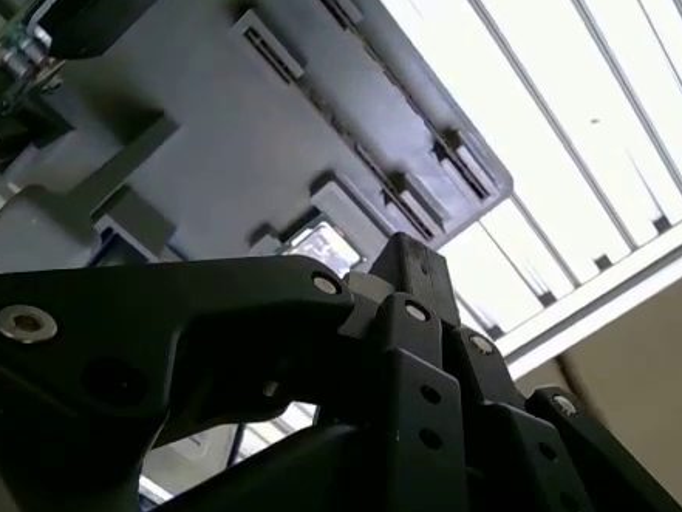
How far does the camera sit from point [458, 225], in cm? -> About 34.1 cm.
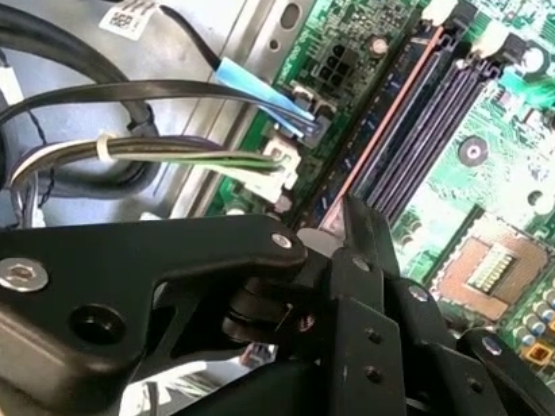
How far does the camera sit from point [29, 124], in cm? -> About 20.8 cm.
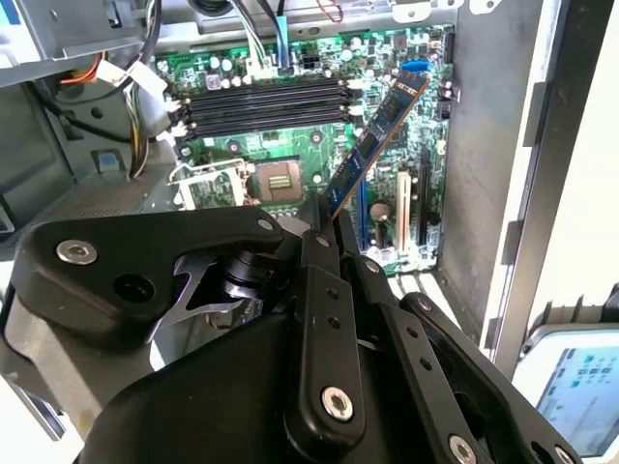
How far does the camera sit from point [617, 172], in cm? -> About 39.0 cm.
